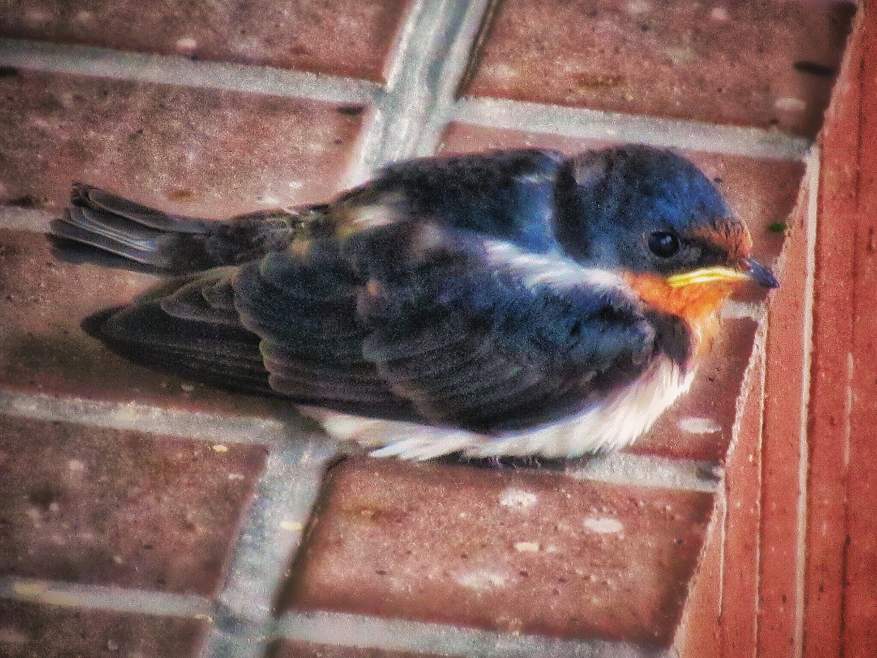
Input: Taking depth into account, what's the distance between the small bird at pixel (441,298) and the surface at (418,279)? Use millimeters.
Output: 5
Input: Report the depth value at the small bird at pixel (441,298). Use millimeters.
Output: 286
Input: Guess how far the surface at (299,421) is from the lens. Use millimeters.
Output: 297
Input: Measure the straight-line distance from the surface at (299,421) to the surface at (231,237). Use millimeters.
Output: 37
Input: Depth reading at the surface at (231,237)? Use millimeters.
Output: 307
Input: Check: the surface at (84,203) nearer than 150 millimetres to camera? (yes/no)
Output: No.
